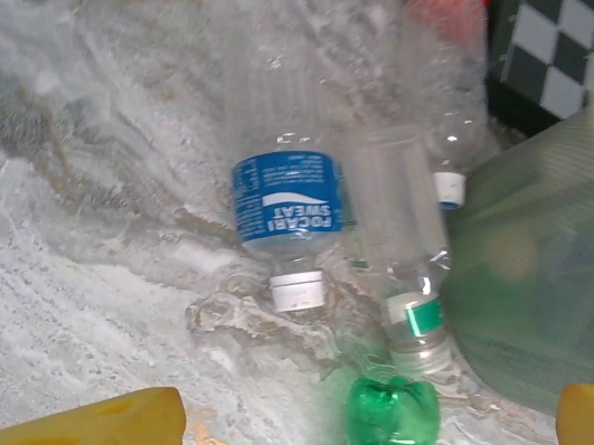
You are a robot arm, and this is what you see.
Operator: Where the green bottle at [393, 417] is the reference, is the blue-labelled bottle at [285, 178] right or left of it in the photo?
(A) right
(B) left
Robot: B
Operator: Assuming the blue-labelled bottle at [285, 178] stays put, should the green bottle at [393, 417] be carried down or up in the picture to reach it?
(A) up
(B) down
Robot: A
